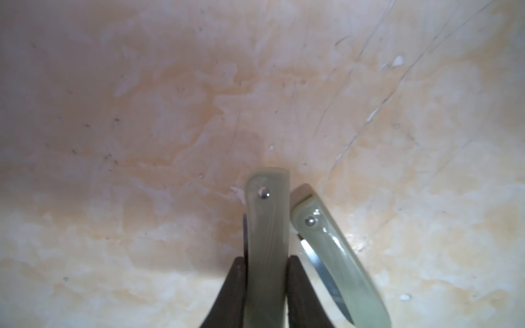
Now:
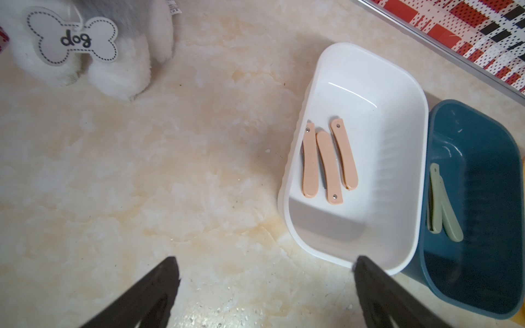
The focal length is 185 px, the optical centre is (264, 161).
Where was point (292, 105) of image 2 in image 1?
out of view
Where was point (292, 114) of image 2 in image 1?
out of view
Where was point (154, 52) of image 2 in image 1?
out of view
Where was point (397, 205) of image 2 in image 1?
out of view
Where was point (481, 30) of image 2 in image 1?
out of view
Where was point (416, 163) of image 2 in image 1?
out of view
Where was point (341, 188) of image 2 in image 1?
out of view
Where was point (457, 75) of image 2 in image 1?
out of view
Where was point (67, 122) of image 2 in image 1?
out of view
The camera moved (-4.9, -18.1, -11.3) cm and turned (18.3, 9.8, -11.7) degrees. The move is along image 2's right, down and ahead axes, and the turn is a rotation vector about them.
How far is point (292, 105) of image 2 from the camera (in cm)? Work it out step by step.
In image 1: out of view, so can't triangulate
Depth ≈ 27.6 cm
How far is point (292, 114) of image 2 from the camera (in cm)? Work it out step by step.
In image 1: out of view, so can't triangulate
Depth ≈ 27.4 cm
